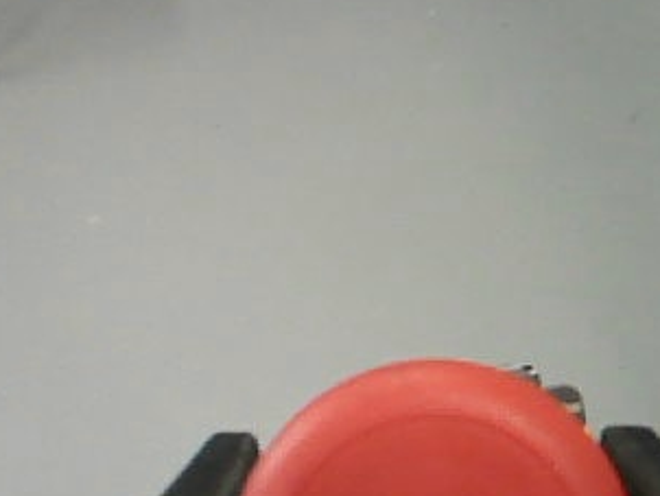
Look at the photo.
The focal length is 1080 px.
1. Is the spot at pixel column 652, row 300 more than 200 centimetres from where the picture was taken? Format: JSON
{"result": false}
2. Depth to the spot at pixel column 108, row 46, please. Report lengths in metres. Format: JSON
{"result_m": 1.907}
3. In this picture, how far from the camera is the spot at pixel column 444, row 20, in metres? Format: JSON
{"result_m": 1.907}
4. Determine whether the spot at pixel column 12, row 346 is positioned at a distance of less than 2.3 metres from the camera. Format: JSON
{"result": true}
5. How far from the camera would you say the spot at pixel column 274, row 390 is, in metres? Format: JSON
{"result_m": 1.370}
